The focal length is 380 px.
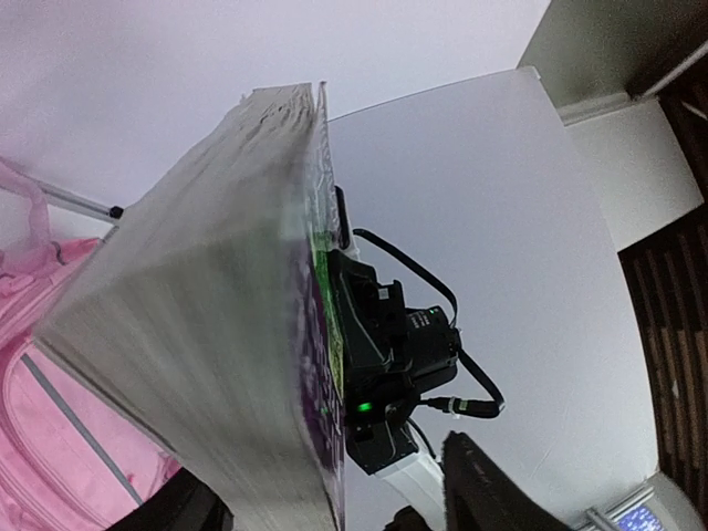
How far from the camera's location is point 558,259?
0.667 m

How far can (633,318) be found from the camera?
641 mm

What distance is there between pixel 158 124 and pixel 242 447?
23.03 inches

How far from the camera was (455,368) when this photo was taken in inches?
12.46

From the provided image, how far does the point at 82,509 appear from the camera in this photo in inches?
9.47

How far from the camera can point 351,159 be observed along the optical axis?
0.718 meters

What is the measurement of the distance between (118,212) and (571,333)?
38.57 inches

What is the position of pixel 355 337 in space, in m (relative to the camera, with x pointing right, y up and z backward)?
(0.006, -0.045, -0.211)

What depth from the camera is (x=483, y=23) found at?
533mm

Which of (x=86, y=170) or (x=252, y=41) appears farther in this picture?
(x=86, y=170)

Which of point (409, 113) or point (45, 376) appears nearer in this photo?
point (45, 376)

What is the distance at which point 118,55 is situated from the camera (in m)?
0.346

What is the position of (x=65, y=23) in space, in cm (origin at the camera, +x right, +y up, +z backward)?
(-28.8, 24.2, -26.1)

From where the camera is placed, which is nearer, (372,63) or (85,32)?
(85,32)

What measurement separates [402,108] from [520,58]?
30.4cm

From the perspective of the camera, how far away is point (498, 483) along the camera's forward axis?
6.5 cm

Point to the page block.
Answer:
(211, 332)

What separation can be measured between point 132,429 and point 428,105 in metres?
0.757
